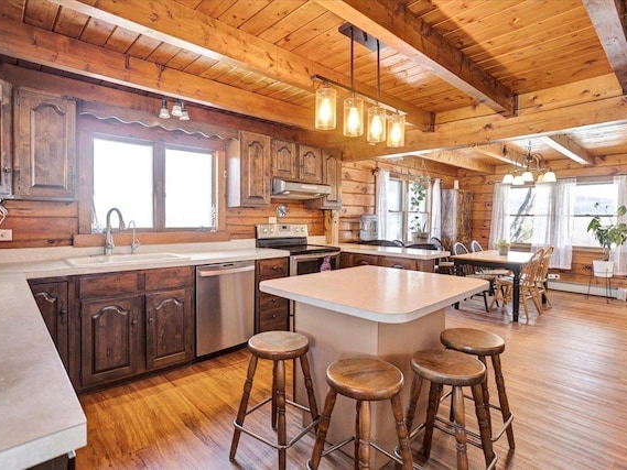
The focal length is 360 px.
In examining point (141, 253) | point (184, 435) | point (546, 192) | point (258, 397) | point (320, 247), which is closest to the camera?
point (184, 435)

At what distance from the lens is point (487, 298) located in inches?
226

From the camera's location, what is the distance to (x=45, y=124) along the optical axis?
2545mm

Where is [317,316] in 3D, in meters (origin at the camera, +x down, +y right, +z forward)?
(0.46, 0.02, 2.02)

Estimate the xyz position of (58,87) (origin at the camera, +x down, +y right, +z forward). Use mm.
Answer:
(-1123, -1936, 2672)

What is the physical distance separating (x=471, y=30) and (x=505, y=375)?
8.42 feet

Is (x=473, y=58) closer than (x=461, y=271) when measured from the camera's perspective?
Yes

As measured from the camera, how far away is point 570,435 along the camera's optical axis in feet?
6.96

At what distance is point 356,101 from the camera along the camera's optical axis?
2.04 m

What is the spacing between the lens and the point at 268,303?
3536 millimetres

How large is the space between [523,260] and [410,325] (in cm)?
368

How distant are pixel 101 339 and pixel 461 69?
3169 mm

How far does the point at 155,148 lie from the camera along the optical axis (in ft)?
11.1

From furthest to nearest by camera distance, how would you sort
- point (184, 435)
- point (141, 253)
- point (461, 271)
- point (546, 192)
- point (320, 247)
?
point (546, 192) → point (461, 271) → point (320, 247) → point (141, 253) → point (184, 435)

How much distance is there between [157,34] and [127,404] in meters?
2.33

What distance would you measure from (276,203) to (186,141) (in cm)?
129

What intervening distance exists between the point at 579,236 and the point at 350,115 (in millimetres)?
6421

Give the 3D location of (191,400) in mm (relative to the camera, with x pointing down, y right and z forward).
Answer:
(1149, -851, 2458)

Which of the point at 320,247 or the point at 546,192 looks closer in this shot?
the point at 320,247

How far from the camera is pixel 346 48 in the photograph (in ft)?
7.95

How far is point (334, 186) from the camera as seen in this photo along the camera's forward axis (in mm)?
4611

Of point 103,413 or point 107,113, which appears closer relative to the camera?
point 103,413

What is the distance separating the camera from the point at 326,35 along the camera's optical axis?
7.39ft
